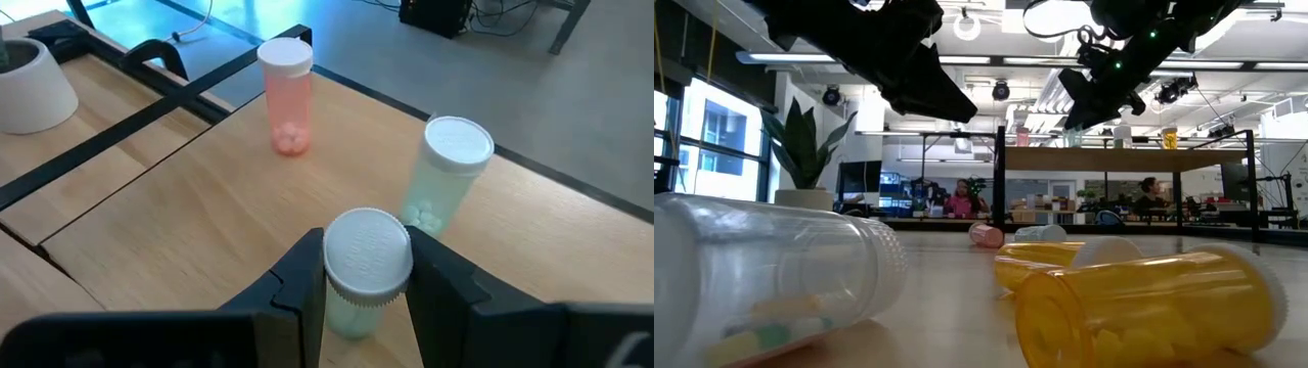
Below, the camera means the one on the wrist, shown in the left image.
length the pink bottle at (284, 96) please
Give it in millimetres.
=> Around 66 mm
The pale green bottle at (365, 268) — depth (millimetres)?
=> Around 85 mm
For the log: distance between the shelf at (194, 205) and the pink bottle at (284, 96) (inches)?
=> Around 2.9 in
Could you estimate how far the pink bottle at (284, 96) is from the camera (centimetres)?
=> Around 16.5 cm
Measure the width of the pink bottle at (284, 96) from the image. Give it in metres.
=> Around 0.023 m
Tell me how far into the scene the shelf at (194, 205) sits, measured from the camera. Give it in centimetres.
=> Around 17.2 cm
